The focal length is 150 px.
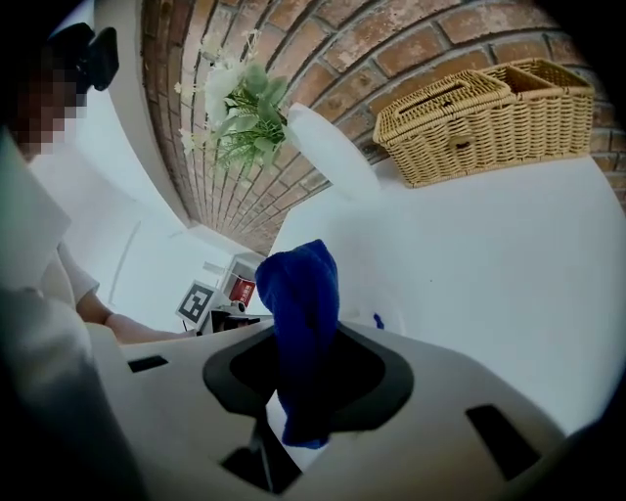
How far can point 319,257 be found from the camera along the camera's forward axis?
0.332ft

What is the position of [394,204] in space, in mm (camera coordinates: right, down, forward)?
(135, -72, 220)

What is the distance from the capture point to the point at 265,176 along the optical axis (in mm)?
491

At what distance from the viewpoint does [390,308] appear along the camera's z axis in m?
0.16

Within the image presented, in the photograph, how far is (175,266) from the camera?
1.52 metres

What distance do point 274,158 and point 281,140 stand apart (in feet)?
0.09

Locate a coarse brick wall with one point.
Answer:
(294, 40)

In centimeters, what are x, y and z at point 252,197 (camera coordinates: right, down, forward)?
(-27.6, -23.9, 65.2)

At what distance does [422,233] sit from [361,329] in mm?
155

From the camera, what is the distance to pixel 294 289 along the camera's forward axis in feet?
0.30

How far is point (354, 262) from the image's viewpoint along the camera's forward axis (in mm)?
239

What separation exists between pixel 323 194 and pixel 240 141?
312 mm

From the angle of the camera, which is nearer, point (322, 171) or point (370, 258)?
point (370, 258)

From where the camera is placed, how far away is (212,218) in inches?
48.96

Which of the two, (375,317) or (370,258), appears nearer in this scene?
(375,317)

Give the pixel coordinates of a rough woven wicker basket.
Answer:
(479, 122)

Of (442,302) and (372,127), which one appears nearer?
(442,302)

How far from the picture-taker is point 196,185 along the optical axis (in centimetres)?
71.1

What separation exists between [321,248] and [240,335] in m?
0.08
